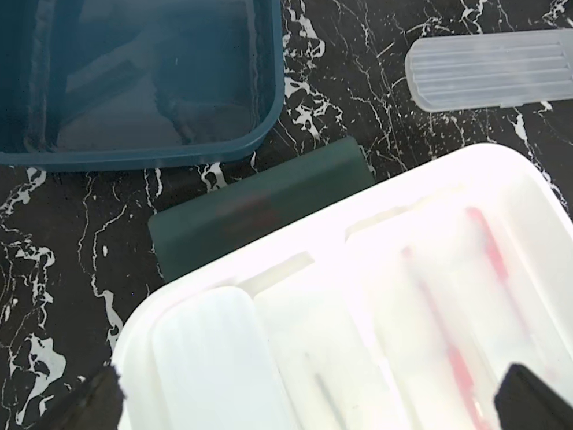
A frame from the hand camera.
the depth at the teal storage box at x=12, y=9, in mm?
352

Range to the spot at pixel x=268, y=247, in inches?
11.3

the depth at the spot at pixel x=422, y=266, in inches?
13.5

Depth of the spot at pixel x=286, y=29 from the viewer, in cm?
40.3

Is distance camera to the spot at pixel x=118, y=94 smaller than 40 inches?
yes

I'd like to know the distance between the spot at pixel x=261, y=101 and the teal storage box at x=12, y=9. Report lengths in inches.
9.3

